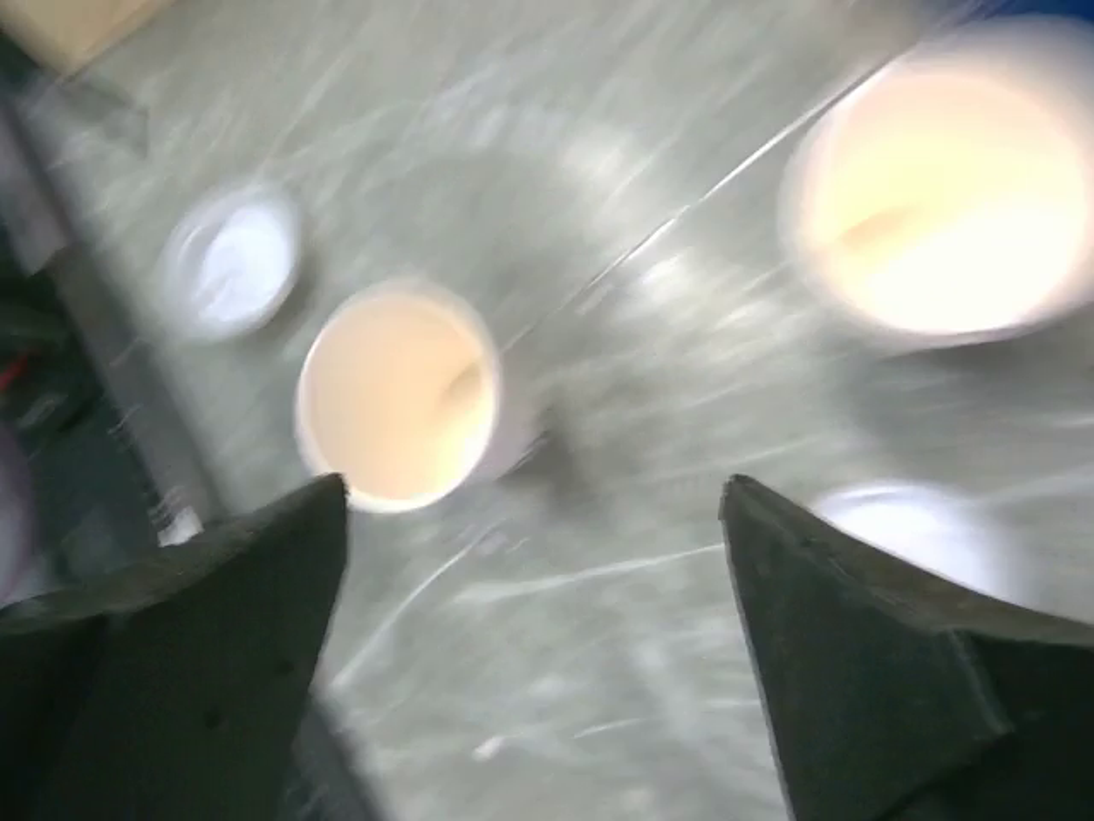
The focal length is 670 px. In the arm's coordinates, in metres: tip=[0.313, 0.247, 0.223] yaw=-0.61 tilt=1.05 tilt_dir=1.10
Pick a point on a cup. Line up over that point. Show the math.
Cup: at (412, 411)
Where the gripper would land: (648, 504)
Offset right in the image ≈ -0.108 m
Offset up in the image ≈ 0.044 m
Image right, in the arm's axes = (cos(yaw), sin(yaw)) = (cos(-0.61), sin(-0.61)) = (0.820, -0.573)
Image up, in the arm's axes = (-sin(yaw), cos(yaw)) = (0.573, 0.820)
Move = offset right × image right + offset up × image up = -0.108 × (0.820, -0.573) + 0.044 × (0.573, 0.820) = (-0.063, 0.098) m
Goal = tip + move = (0.313, 0.247) + (-0.063, 0.098) = (0.250, 0.345) m
Length of the move = √((-0.063)² + 0.098²) = 0.117 m
Lined up before the move (within 0.02 m)? 0.117 ≥ 0.02, so no
